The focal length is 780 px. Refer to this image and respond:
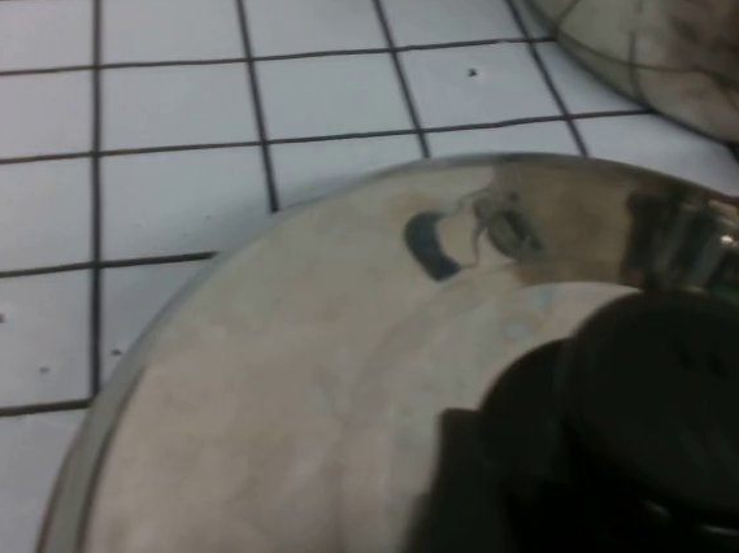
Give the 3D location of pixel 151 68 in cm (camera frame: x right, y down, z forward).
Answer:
(-7.1, -6.8, 25.7)

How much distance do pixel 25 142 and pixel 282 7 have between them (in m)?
0.106

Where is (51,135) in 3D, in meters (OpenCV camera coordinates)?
(-0.094, -0.042, 0.233)

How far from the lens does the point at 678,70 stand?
0.249 m

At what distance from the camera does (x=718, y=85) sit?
243 millimetres

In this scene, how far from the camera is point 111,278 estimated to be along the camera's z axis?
0.200 metres

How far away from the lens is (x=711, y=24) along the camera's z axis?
0.234 meters

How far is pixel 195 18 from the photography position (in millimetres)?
277

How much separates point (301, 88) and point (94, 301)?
0.336ft

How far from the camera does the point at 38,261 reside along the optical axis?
203 mm

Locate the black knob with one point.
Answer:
(681,412)

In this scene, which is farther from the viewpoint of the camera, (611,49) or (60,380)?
(611,49)

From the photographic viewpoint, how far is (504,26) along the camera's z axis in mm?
288

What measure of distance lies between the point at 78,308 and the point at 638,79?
18.8 centimetres

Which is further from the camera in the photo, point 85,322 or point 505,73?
point 505,73

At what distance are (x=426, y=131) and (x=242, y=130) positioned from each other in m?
0.057

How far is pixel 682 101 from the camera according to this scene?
9.98 inches
